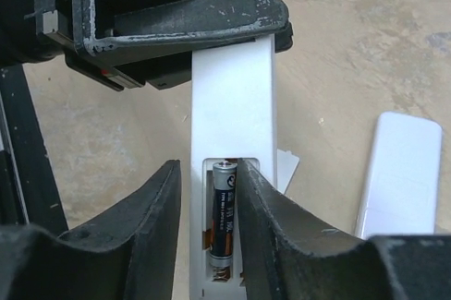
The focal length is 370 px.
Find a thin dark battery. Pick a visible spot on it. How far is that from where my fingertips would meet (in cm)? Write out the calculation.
Where the fingertips would meet: pixel (207, 167), depth ≈ 14.9 cm
Thin dark battery: pixel (225, 169), depth ≈ 14.6 cm
Ahead = object depth − fingertip depth = 14.6 − 14.9 = -0.3 cm
Right of the fingertips ≈ 0.7 cm
Down from the fingertips ≈ 0.0 cm
Distance = √(ahead² + right² + down²) = √((-0.3)² + 0.7² + 0.0²) = 0.8 cm
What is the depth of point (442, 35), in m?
0.389
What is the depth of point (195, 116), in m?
0.156
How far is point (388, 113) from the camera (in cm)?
32.9
